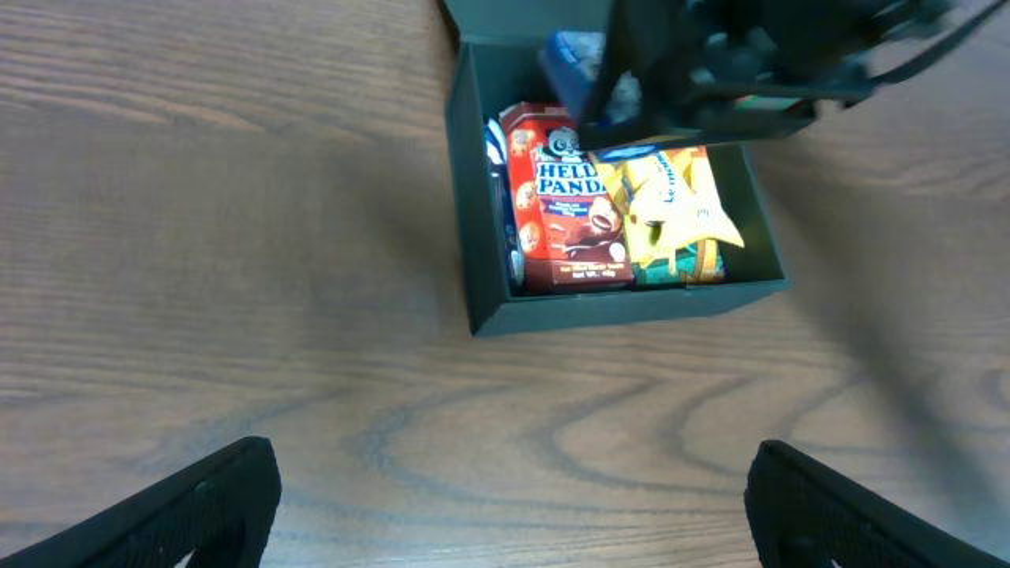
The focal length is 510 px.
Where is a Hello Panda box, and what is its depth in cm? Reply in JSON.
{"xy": [570, 220], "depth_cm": 34.6}
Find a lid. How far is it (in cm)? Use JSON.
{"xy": [493, 22], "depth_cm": 35.6}
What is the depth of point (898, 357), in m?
0.444
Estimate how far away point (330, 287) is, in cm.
33.7
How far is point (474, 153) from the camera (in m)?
0.327
